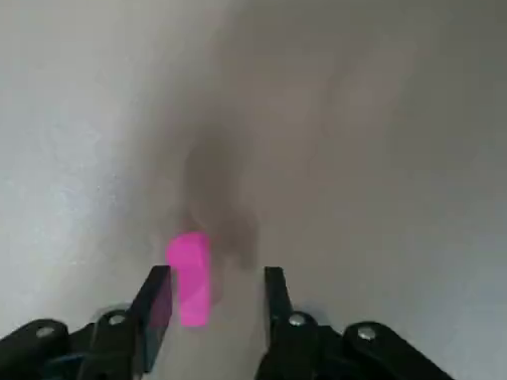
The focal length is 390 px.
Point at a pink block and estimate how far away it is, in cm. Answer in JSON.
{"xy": [189, 249], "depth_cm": 15.8}
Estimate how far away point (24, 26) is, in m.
0.16
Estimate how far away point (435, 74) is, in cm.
15.0
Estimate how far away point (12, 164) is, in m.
0.17
